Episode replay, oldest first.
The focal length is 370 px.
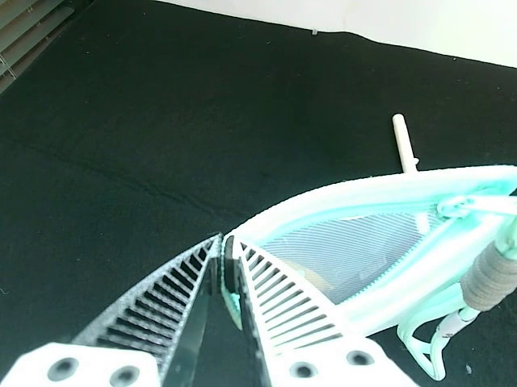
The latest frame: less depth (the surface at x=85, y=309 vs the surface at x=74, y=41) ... surface at x=85, y=309
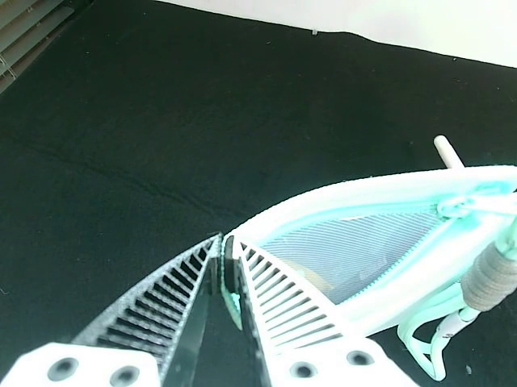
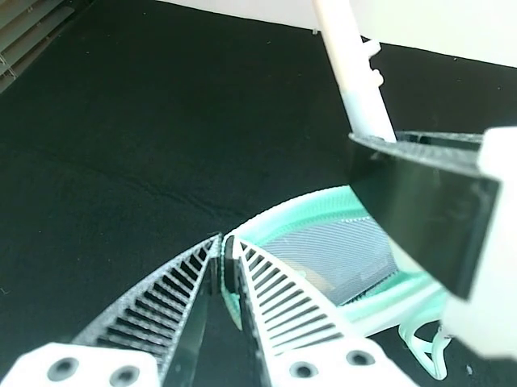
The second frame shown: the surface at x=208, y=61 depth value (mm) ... 511
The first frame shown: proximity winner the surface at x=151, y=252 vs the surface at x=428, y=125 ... surface at x=151, y=252
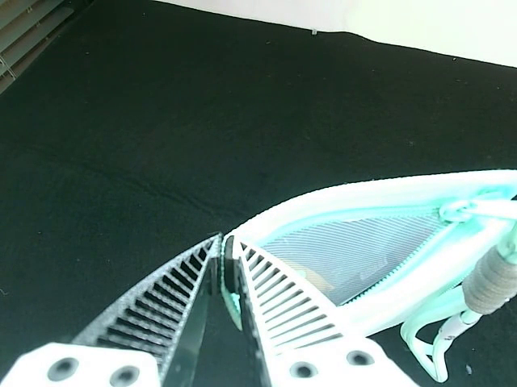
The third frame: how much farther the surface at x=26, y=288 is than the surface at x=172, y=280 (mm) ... 272
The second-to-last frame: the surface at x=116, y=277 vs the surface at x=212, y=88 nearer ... surface at x=116, y=277
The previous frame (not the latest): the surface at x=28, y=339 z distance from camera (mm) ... 356
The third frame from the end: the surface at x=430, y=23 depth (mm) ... 506
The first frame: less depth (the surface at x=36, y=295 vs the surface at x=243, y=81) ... surface at x=36, y=295
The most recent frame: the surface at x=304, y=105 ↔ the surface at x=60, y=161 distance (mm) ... 307
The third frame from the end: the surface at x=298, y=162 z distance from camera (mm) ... 441
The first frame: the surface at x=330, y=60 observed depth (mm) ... 492
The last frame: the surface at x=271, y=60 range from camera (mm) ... 508
